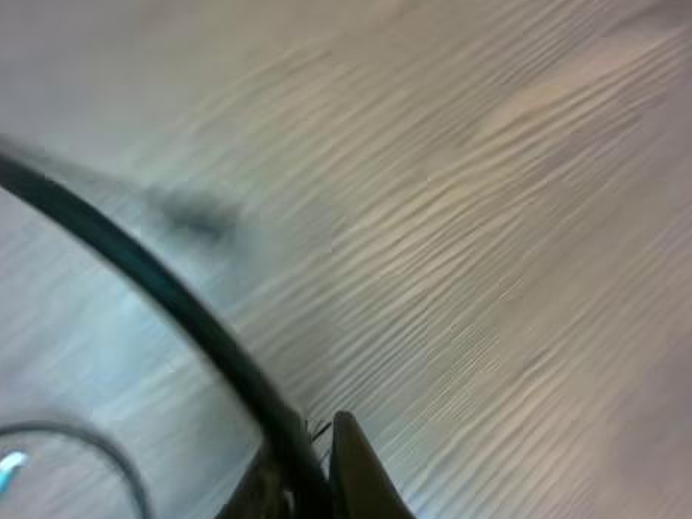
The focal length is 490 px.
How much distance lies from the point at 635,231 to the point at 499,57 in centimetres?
17.7

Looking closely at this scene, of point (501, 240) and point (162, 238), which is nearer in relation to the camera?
point (162, 238)

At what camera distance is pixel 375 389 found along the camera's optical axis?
0.325 m

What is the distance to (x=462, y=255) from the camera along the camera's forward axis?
13.95 inches

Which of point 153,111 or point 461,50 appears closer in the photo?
point 153,111

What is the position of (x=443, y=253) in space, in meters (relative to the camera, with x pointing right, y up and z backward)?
(0.069, 0.004, -0.350)

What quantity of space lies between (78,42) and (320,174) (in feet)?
0.582

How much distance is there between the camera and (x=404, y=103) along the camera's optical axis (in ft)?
1.174

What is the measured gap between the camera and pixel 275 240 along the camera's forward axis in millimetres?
320

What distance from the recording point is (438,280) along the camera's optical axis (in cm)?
34.7

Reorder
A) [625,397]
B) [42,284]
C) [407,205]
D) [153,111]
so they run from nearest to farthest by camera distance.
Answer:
[42,284], [153,111], [407,205], [625,397]

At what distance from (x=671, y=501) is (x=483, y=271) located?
229mm

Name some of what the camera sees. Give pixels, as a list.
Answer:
- cable [138,259]

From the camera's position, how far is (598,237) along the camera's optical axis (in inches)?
15.24

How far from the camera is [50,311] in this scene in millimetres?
280

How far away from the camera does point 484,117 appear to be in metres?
0.374

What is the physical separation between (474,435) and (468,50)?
28.7cm

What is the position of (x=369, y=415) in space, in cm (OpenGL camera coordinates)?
(1.6, -10.3, -32.2)
